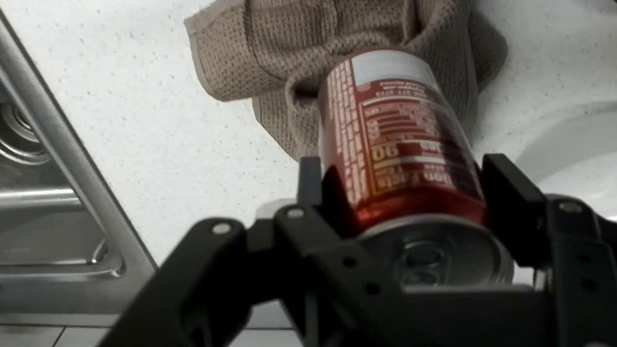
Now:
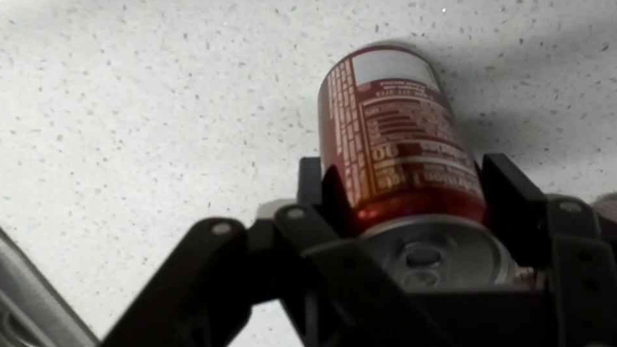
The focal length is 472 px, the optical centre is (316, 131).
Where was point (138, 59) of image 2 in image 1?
out of view
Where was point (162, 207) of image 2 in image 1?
out of view
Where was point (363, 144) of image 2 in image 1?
moved
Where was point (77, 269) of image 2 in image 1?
[24, 0]
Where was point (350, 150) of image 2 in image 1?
moved
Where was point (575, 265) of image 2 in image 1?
on the gripper
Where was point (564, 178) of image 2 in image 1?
out of view
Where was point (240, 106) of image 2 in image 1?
out of view
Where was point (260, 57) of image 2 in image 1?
out of view
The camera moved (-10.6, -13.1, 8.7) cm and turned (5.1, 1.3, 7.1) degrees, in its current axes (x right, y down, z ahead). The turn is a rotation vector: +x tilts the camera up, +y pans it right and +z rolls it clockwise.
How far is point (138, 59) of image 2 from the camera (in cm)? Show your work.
Match in image 1: out of view, so can't triangulate
Estimated depth ≈ 22.2 cm
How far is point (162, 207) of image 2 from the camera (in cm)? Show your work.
Match in image 1: out of view, so can't triangulate
Estimated depth ≈ 27.1 cm
